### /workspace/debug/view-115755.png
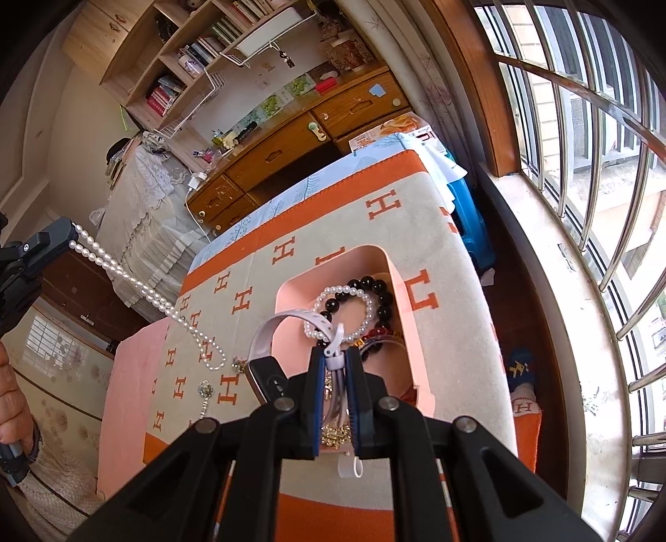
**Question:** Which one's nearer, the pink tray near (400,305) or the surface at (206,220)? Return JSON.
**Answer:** {"value": "pink tray near (400,305)"}

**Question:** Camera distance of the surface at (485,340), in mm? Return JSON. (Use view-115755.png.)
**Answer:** {"value_mm": 173}

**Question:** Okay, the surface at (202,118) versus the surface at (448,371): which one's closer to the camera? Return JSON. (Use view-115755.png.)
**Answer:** {"value": "surface at (448,371)"}

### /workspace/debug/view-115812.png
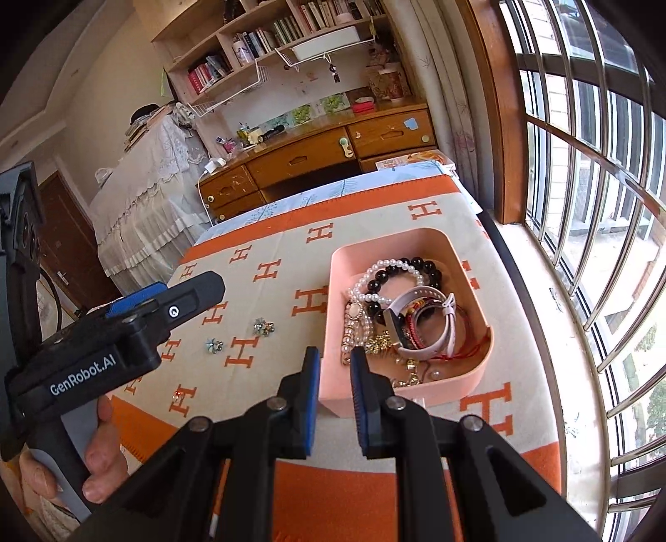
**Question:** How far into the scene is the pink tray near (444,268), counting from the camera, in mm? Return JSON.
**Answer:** {"value_mm": 254}

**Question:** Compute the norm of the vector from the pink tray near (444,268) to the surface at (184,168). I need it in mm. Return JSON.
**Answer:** {"value_mm": 1489}

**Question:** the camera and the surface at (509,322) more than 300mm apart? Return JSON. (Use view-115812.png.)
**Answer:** {"value": false}

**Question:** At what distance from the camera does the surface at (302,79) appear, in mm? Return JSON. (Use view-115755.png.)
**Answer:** {"value_mm": 1047}

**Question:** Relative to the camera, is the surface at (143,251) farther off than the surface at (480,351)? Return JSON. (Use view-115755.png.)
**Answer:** {"value": true}

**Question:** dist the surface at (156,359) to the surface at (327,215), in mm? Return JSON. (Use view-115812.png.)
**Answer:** {"value_mm": 420}

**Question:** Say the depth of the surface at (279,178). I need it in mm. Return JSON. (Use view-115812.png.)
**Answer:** {"value_mm": 1087}

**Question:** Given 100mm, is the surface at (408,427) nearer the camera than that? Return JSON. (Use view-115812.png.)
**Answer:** {"value": true}

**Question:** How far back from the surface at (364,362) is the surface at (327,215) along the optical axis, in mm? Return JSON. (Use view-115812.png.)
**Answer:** {"value_mm": 351}

